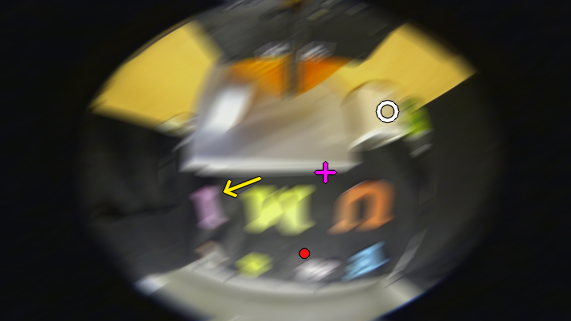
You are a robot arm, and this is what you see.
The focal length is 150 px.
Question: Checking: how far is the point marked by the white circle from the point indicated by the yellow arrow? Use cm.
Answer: 85.2 cm

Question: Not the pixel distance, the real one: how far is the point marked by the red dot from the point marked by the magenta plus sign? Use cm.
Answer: 58.8 cm

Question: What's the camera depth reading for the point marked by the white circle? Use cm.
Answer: 25.3 cm

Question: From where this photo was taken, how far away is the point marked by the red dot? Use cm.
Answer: 69.2 cm

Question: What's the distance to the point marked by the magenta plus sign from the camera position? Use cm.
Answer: 68.0 cm

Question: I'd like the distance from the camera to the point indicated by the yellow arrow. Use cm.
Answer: 75.8 cm

